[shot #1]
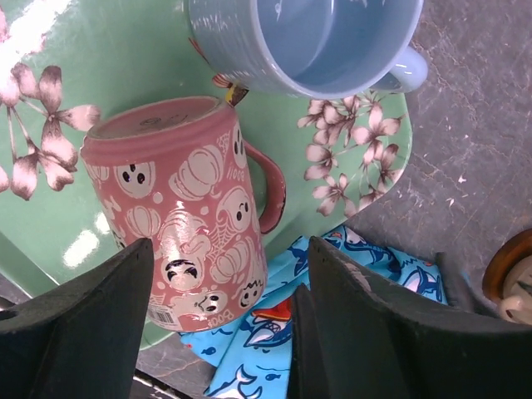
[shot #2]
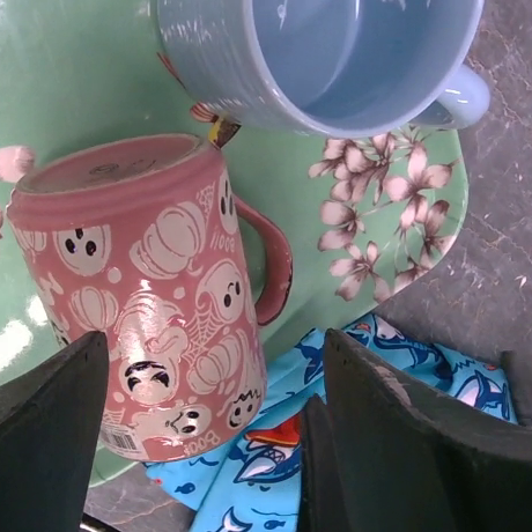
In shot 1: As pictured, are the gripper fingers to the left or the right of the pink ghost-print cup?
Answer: Right
